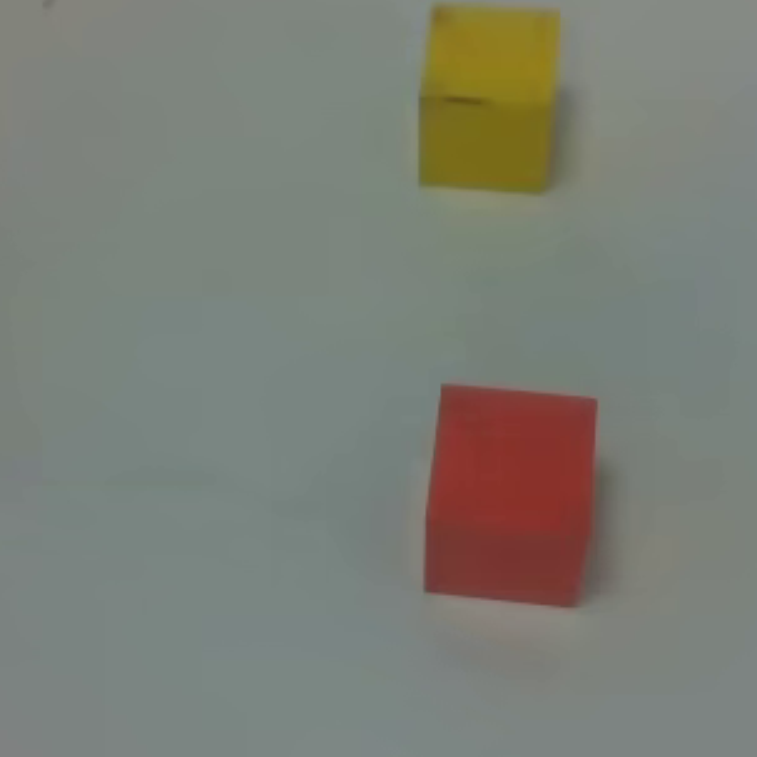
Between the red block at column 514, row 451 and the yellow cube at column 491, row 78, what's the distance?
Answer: 13.4 cm
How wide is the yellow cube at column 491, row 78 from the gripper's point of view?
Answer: 4.0 cm
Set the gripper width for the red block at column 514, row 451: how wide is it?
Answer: 3.9 cm
